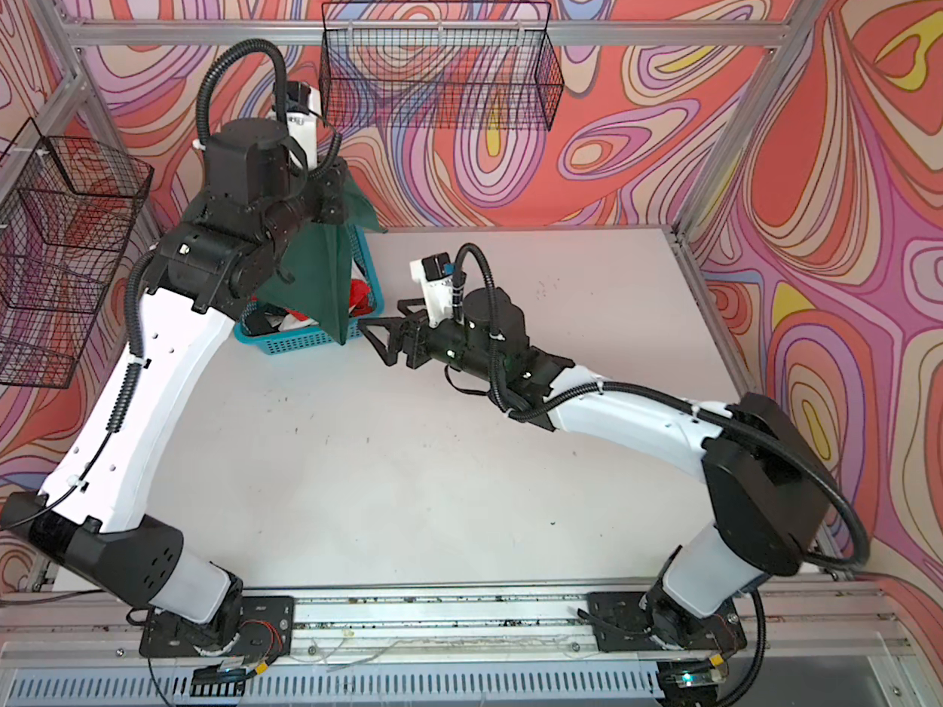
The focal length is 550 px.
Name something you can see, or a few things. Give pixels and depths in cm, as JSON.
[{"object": "aluminium mounting rail", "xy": [512, 653], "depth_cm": 72.9}]
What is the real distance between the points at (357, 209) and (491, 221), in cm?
65.6
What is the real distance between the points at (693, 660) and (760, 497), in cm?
44.6
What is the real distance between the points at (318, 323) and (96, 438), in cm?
53.5
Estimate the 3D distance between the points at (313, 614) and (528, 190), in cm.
89.9
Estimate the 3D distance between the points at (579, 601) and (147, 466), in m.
0.651
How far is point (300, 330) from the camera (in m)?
0.954
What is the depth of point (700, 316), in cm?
111.0
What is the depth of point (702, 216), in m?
1.230
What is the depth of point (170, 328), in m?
0.431
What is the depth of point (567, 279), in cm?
116.5
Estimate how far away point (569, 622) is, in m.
0.760
